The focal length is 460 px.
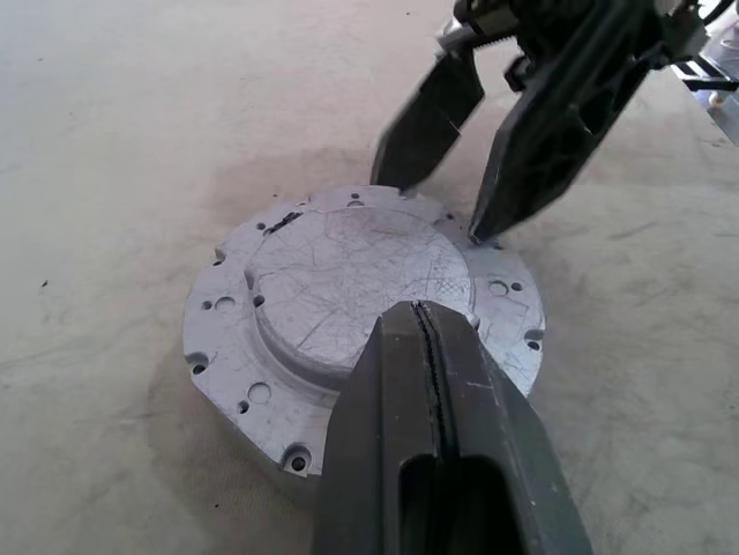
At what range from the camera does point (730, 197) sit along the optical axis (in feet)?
0.680

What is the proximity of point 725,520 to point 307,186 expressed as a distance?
184 mm

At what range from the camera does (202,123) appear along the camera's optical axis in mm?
255

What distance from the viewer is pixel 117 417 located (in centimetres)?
13.1

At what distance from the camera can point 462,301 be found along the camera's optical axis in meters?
0.130

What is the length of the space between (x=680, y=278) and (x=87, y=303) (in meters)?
0.219

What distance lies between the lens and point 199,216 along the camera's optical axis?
0.197m

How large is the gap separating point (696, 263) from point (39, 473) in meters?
0.231

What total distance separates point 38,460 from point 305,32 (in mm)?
336

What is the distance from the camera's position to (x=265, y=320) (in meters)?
0.125

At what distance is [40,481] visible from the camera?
12.0 centimetres

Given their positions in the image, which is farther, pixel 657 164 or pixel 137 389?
pixel 657 164

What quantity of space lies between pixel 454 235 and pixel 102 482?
0.122 meters

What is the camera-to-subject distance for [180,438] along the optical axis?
0.125 meters

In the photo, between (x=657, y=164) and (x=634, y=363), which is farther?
(x=657, y=164)

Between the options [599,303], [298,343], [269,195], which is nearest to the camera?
[298,343]

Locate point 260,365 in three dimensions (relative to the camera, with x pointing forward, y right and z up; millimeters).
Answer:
(121, -28, -23)

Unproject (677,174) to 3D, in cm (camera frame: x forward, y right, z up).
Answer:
(22.1, 15.3, 5.1)

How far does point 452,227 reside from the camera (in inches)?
5.83

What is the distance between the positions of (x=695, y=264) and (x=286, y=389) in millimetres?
164

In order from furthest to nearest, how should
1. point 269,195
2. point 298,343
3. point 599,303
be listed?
point 269,195 → point 599,303 → point 298,343

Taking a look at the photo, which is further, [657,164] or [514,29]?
[657,164]

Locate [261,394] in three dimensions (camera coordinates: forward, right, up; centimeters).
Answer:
(11.7, -2.6, -3.0)
